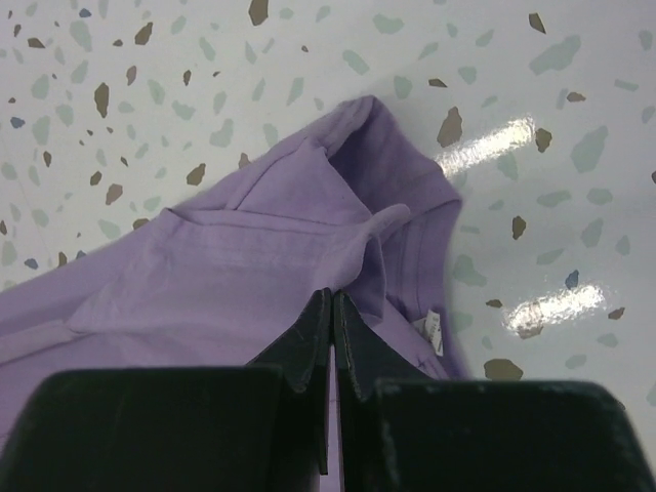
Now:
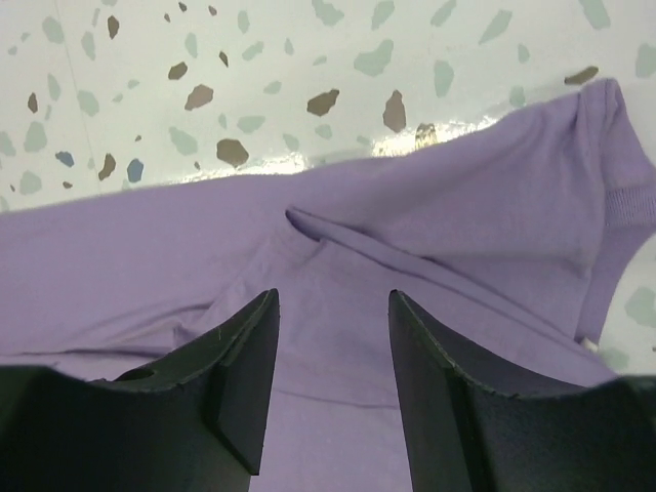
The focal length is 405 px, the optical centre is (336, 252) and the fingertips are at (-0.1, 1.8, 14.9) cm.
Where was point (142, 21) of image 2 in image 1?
[66, 149]
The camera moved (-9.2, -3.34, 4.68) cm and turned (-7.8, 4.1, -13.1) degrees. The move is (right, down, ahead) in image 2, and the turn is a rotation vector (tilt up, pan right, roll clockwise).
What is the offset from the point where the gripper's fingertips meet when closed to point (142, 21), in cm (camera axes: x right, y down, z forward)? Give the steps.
Match in image 1: (66, 149)
Lens distortion: small
Without the rotation = (66, 149) rotated by (7.8, -4.1, 13.1) degrees = (46, 11)
Disparity in x = 46 - 142 = -96 px
Pixels from centre = 46 - 336 = -290 px
Depth = (focal length × move right - pixels from centre × move ahead) / disparity = (405 × (-9.2) - (-290) × 4.68) / (-96) = (-3726 - (-1357.2)) / (-96) = -2368.8 / (-96) = 24.7 cm
Right of the camera ≈ -12.0 cm
Down from the camera ≈ -14.3 cm
Offset = (right, down, depth) - fingertips = (-12.0, -14.3, 24.7) - (-0.1, 1.8, 14.9) = (-11.9, -16.1, 9.8) cm
Would closing now pinch that exact spot? no
